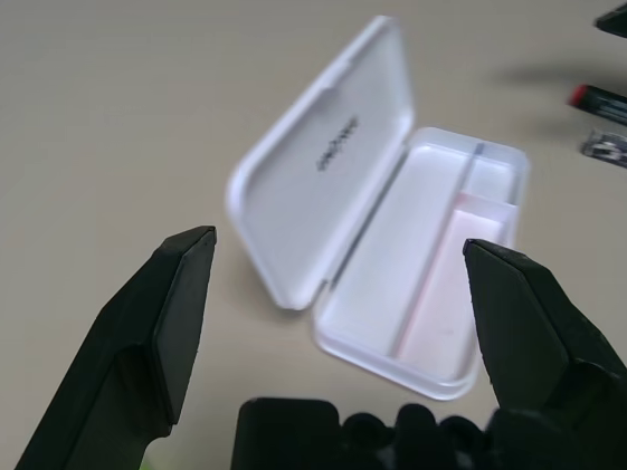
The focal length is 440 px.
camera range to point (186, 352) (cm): 9.5
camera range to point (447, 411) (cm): 20.4
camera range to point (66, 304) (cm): 25.4
